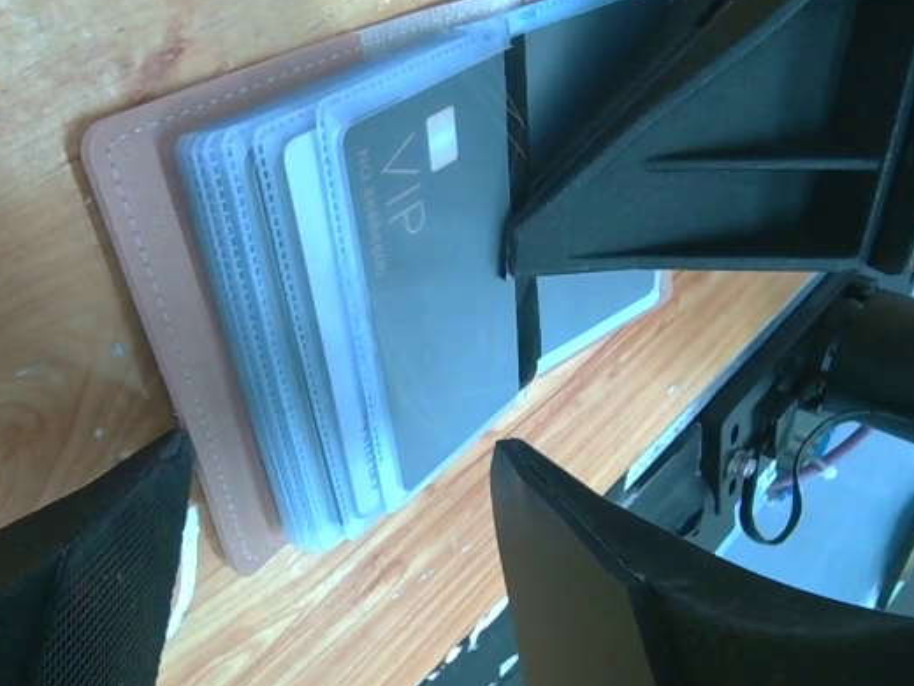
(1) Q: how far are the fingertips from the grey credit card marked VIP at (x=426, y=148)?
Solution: 2.4 inches
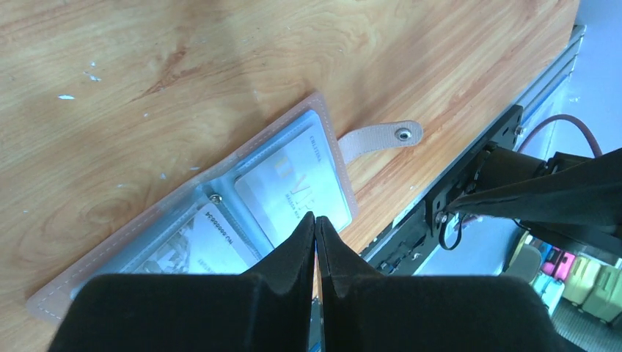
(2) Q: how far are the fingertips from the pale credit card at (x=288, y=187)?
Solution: 1.2 inches
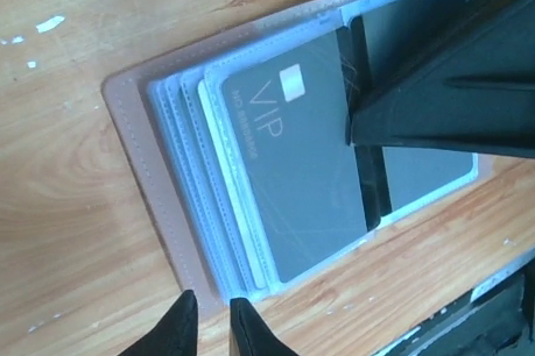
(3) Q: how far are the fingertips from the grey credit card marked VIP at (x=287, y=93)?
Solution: 3.3 inches
